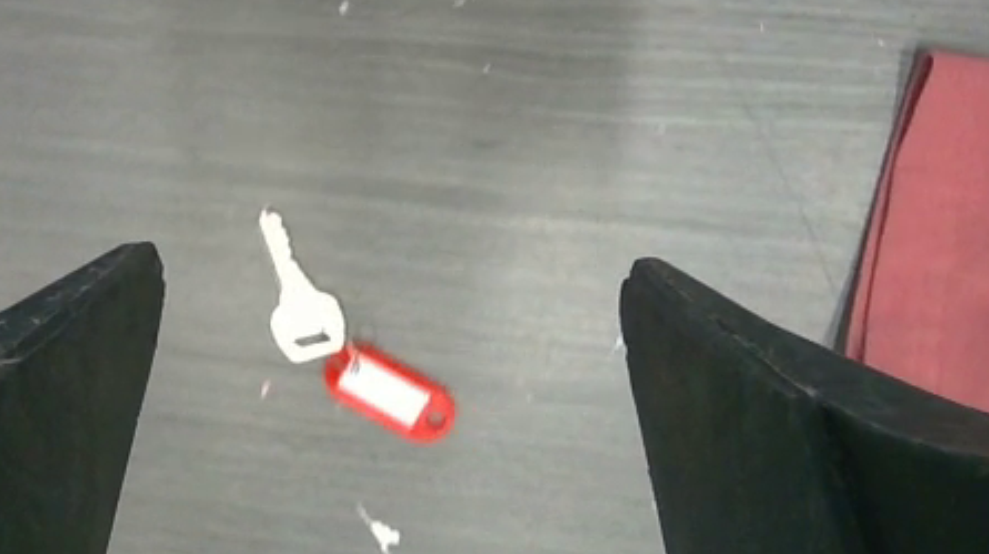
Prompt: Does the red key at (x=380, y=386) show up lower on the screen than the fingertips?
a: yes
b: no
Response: a

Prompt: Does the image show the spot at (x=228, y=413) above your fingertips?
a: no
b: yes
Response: a

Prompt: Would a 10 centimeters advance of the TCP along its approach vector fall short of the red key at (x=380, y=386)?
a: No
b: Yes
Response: a

